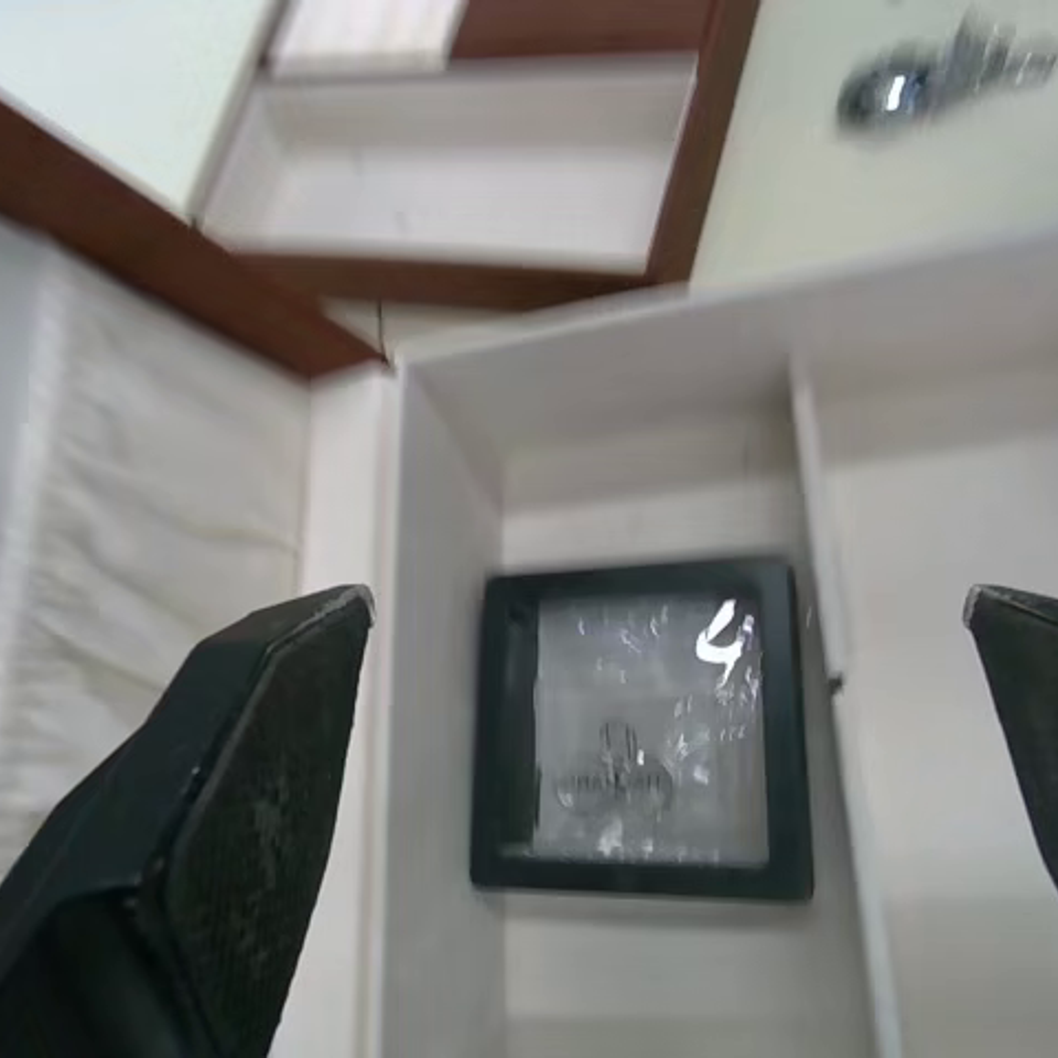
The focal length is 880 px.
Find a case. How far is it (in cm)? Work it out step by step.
Pixel: (642, 724)
Edges: (474, 729), (803, 729)
Size in the image = 803 - 474 = 329 px
Real size: about 7.2 cm
Distance = focal length * real size / size in the image = 880 * 7.2 / 329 = 19.3 cm
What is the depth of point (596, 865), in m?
0.18
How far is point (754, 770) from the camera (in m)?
0.18
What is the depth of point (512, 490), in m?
0.23
